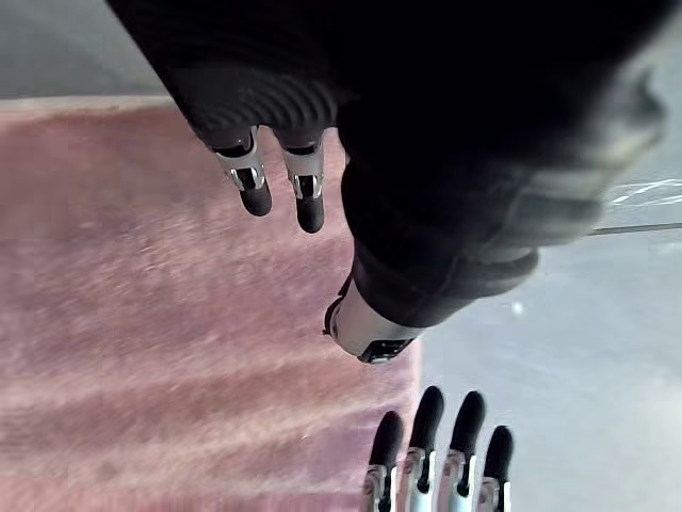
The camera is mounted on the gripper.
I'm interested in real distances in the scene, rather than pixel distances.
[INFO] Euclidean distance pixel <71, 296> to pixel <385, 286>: 21.3 centimetres
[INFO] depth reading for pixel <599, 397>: 41.4 centimetres
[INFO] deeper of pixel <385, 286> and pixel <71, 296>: pixel <71, 296>
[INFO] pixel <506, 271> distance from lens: 7.5 centimetres
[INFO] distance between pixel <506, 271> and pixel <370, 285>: 3.4 centimetres
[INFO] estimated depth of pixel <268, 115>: 8.4 centimetres
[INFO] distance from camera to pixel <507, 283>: 7.8 centimetres
